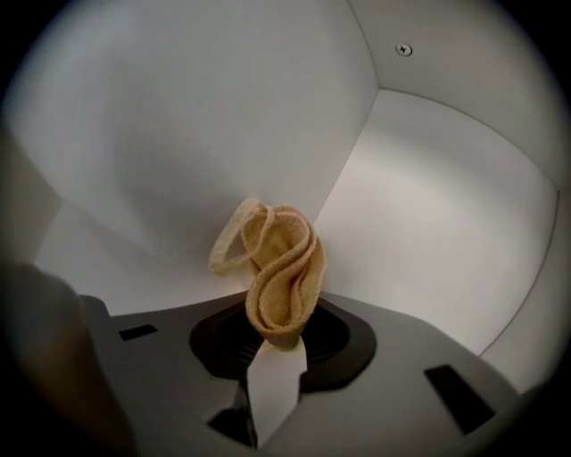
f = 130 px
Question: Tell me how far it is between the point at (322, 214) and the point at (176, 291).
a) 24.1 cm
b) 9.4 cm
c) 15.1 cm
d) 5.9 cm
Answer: c) 15.1 cm

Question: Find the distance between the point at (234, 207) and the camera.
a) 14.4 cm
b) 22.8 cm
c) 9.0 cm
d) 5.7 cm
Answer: c) 9.0 cm

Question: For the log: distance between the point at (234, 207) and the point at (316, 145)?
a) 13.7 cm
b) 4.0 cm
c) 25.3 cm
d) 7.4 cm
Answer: d) 7.4 cm

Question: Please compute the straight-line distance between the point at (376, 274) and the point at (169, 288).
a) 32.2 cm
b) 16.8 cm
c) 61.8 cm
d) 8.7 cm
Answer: b) 16.8 cm

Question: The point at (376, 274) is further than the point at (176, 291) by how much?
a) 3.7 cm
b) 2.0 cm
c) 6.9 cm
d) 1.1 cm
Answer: a) 3.7 cm

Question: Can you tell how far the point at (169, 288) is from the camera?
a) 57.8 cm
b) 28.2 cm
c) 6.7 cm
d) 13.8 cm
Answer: c) 6.7 cm

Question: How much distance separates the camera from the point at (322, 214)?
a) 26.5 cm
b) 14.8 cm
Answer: b) 14.8 cm

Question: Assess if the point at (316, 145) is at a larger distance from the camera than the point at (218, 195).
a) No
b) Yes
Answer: b) Yes

